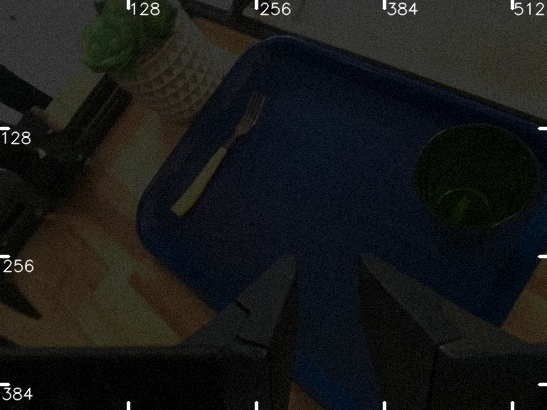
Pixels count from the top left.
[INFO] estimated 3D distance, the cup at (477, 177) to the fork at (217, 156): 32.7 cm.
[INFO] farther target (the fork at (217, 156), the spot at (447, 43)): The spot at (447, 43).
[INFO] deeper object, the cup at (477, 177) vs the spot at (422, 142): The spot at (422, 142).
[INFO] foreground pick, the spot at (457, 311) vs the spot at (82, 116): The spot at (457, 311).
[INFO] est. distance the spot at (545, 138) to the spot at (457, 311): 38.0 cm.
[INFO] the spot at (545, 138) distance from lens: 35.2 cm.
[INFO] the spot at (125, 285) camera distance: 52.8 cm.
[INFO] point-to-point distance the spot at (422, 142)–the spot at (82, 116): 55.7 cm.
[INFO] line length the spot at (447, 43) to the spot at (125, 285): 142.8 cm.
